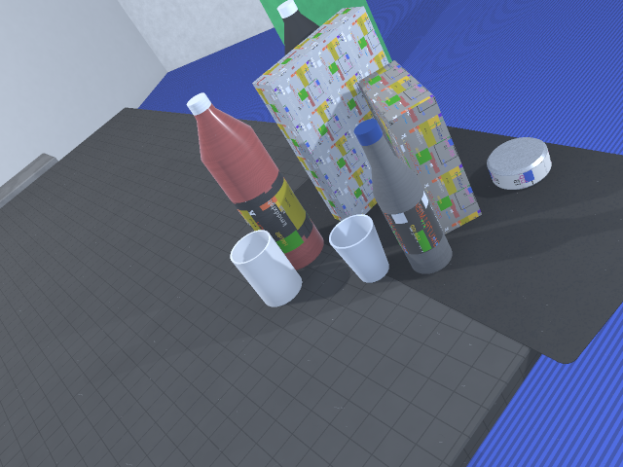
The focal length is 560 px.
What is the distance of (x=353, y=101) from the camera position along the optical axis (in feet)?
2.85

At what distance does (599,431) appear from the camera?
1.22m

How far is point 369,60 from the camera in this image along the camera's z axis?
0.86 m

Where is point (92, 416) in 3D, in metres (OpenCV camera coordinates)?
(-0.348, 0.292, 0.898)

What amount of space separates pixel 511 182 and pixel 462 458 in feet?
1.30

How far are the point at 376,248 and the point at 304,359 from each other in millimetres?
182

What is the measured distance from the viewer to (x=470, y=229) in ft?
2.62

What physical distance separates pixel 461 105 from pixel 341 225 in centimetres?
180.2

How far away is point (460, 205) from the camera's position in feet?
2.60

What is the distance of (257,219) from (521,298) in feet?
1.29

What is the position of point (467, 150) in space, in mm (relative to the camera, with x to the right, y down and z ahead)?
(260, -138, 937)

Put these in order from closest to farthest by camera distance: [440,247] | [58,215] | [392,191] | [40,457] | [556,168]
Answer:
1. [392,191]
2. [440,247]
3. [556,168]
4. [40,457]
5. [58,215]

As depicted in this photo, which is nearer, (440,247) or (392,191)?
(392,191)

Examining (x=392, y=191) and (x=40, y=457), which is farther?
(x=40, y=457)

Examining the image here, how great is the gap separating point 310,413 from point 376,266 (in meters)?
0.22

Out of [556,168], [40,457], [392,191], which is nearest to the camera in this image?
[392,191]

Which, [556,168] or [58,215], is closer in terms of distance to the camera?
[556,168]

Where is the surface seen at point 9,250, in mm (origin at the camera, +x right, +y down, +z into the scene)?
(-878, 49, 1637)

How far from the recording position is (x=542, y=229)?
2.414ft

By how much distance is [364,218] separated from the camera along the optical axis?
79.8cm

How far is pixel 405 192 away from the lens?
2.271 ft

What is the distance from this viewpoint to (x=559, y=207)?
74.9 cm

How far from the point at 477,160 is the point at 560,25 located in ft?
6.53
